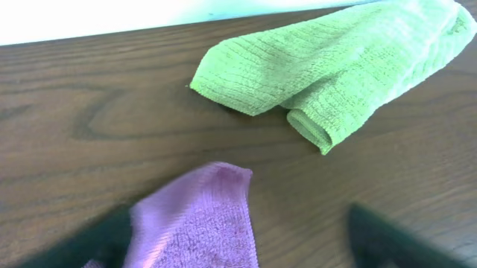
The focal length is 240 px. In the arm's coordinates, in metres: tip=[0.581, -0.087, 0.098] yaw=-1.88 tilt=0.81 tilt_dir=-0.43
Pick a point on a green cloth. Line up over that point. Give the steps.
Green cloth: at (329, 66)
Spot straight below the gripper: (219, 224)
Gap right in the image ≈ 0.087 m
Gap up in the image ≈ 0.128 m
Image right, in the arm's axes = (cos(yaw), sin(yaw)) = (cos(-1.88), sin(-1.88)) = (-0.304, -0.953)
Image up, in the arm's axes = (-sin(yaw), cos(yaw)) = (0.953, -0.304)
Move = gap right × image right + gap up × image up = 0.087 × (-0.304, -0.953) + 0.128 × (0.953, -0.304) = (0.096, -0.122) m
Target = tip + move = (0.581, -0.087) + (0.096, -0.122) = (0.677, -0.209) m
Distance to move = √(0.096² + (-0.122)²) = 0.155 m
Lined up before moving (within 0.02 m)? 0.155 ≥ 0.02, so no
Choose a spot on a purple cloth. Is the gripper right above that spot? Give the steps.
Purple cloth: at (192, 233)
Spot straight below the gripper: (219, 224)
Gap right in the image ≈ -0.021 m
Gap up in the image ≈ -0.007 m
Image right, in the arm's axes = (cos(yaw), sin(yaw)) = (cos(-1.88), sin(-1.88)) = (-0.304, -0.953)
Image up, in the arm's axes = (-sin(yaw), cos(yaw)) = (0.953, -0.304)
Move = gap right × image right + gap up × image up = -0.021 × (-0.304, -0.953) + (-0.007) × (0.953, -0.304) = (0.000, 0.022) m
Target = tip + move = (0.581, -0.087) + (0.000, 0.022) = (0.581, -0.065) m
Distance to move = √(0.000² + 0.022²) = 0.022 m
Lined up (within 0.02 m)? 0.022 ≥ 0.02, so no
